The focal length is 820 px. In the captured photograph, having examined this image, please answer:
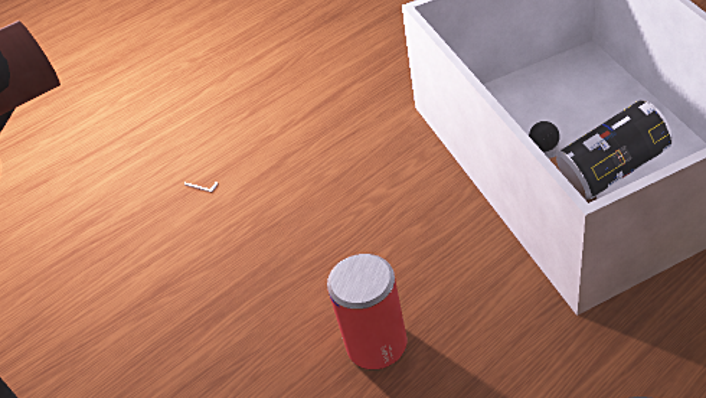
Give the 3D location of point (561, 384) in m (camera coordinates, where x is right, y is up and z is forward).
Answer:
(0.214, -0.191, 0.823)

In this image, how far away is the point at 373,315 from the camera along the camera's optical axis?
79.5 centimetres

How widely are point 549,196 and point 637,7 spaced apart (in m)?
0.374

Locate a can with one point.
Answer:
[614, 149]

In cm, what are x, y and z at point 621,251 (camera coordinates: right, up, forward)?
(27.9, -5.5, 82.4)

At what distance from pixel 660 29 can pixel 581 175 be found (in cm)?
26.5

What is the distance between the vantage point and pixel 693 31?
0.940 meters

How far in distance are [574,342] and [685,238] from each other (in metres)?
0.171

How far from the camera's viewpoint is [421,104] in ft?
3.629

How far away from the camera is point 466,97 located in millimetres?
929

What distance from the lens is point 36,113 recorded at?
1249 millimetres

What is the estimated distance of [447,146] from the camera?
3.516ft

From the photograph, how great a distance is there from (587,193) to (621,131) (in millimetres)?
80

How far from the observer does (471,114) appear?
0.934 metres

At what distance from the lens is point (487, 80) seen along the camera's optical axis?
1.144 metres
